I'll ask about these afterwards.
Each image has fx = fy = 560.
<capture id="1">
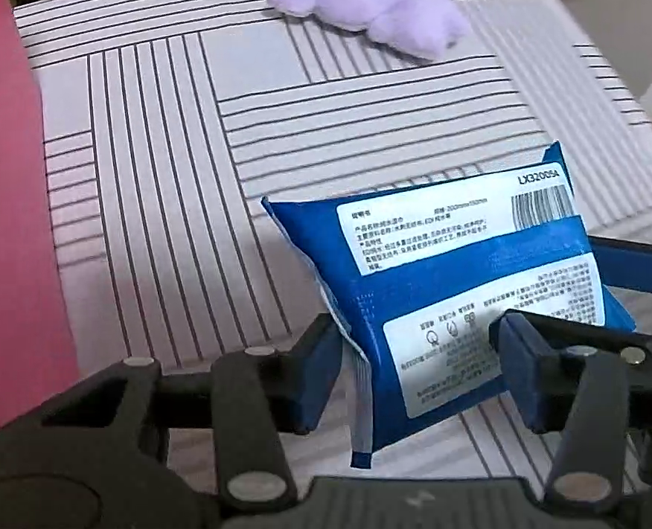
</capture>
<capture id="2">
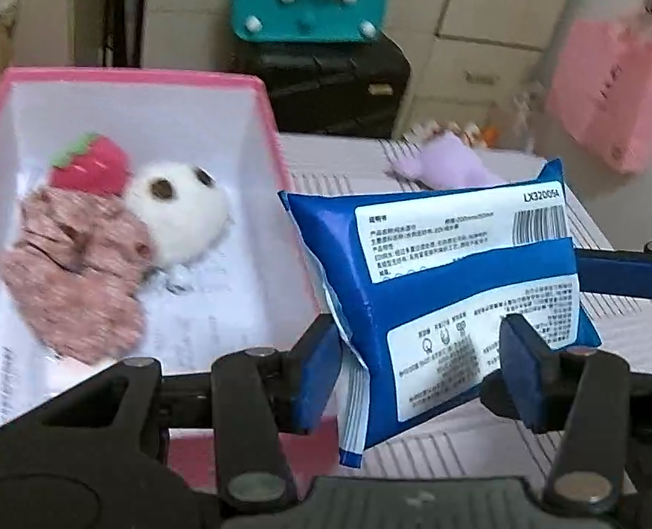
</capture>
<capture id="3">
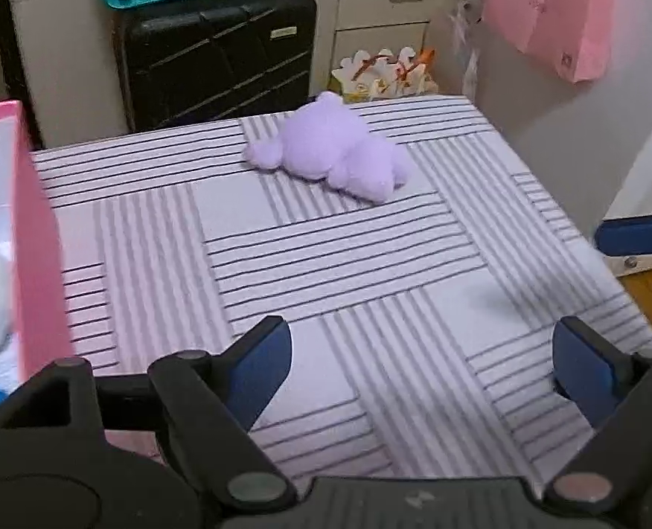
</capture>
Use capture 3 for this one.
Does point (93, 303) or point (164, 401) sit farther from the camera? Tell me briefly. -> Point (93, 303) lies farther out.
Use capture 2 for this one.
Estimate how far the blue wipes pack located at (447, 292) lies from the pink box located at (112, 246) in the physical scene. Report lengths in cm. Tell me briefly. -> That's roughly 22.3 centimetres.
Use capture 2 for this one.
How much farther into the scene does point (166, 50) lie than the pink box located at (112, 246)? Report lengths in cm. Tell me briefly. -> Roughly 78.6 centimetres farther from the camera.
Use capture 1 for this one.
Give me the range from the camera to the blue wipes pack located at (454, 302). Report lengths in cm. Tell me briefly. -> It's roughly 16.1 centimetres from the lens.
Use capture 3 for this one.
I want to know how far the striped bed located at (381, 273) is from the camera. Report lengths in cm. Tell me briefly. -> 36.6 centimetres.
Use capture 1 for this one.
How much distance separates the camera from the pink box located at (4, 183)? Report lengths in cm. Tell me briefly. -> Its depth is about 17.9 centimetres.
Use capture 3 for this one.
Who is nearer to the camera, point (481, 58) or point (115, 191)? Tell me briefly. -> That would be point (115, 191).
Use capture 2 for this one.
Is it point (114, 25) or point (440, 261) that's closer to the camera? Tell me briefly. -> Should be point (440, 261).
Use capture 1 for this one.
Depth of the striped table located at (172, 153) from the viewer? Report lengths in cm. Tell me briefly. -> Roughly 27.4 centimetres.
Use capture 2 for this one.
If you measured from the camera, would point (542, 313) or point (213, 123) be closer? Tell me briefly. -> That would be point (542, 313).
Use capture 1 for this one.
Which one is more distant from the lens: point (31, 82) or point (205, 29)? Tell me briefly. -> Point (205, 29), I'd say.
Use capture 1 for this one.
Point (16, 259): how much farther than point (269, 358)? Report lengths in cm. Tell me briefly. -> 6.1 centimetres farther.
